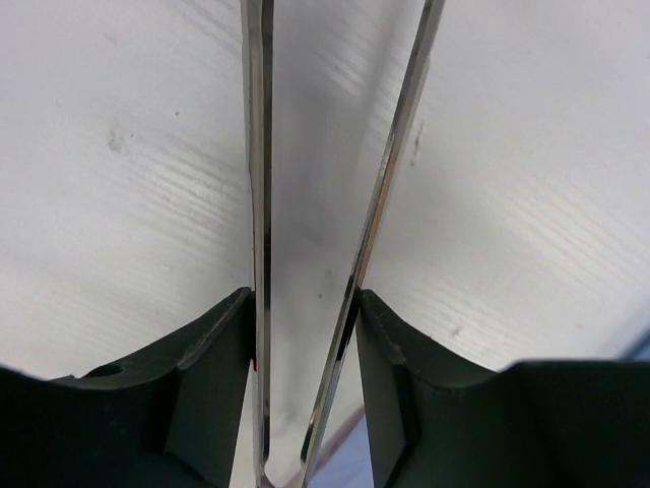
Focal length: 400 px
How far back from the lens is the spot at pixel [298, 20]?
124 mm

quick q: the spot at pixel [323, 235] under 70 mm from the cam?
No

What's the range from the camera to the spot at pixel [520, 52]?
132 mm

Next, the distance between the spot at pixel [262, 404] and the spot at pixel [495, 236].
134 mm

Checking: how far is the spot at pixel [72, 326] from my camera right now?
172 mm

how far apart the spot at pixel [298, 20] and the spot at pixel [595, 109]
110 mm

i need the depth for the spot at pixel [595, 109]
141 mm

